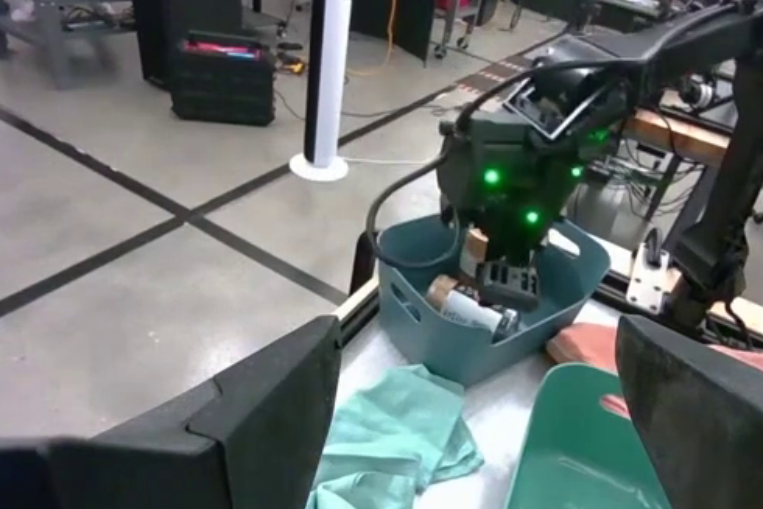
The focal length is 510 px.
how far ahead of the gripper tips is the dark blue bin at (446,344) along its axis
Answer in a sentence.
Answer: In the gripper's forward direction, the gap from the tips to the dark blue bin at (446,344) measures 0.371 metres.
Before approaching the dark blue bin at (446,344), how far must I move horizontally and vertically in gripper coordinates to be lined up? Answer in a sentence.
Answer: Aligning the claw with the dark blue bin at (446,344) in the tool frame takes 0.003 metres to the left and 0.216 metres down.
